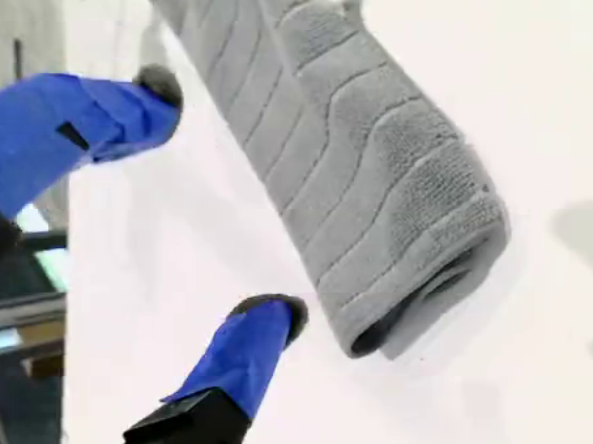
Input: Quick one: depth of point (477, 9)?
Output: 16.4 centimetres.
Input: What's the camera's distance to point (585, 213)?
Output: 14.7 centimetres.
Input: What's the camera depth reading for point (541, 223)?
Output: 15.7 centimetres.
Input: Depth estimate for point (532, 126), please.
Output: 15.5 centimetres.
